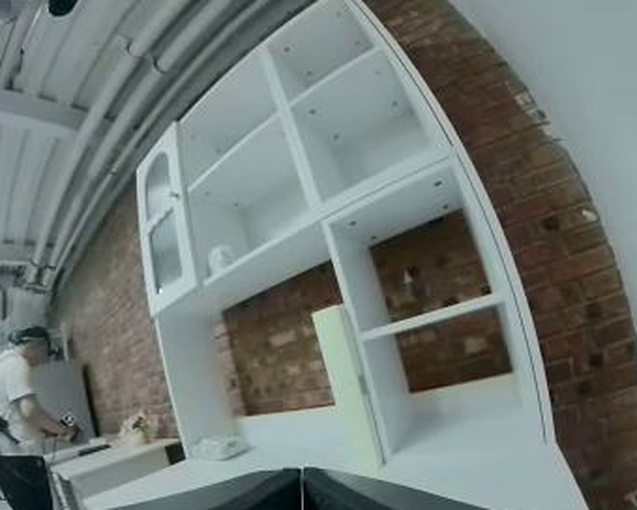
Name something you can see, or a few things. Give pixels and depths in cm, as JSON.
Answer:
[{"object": "table", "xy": [463, 454], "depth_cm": 36.3}]

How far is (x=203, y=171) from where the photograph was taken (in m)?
0.97

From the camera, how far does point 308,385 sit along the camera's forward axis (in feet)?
2.83

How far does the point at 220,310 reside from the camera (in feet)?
3.40

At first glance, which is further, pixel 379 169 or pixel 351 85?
pixel 379 169

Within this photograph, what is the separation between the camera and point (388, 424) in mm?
458

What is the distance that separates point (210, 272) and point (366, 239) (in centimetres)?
45.2

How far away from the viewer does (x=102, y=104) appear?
1253 mm

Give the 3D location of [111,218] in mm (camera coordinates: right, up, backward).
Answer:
(-1531, 342, -1880)

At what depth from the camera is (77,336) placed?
2130 mm

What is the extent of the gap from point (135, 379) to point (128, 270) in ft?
2.27

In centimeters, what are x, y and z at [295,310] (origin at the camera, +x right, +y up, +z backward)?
(-8.0, -18.5, -94.1)

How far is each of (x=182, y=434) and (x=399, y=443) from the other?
69.5cm

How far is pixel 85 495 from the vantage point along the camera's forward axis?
0.68 meters

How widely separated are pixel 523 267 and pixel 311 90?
66.4cm

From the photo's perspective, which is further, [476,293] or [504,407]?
[476,293]

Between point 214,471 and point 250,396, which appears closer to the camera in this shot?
point 214,471

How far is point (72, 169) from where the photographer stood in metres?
1.48
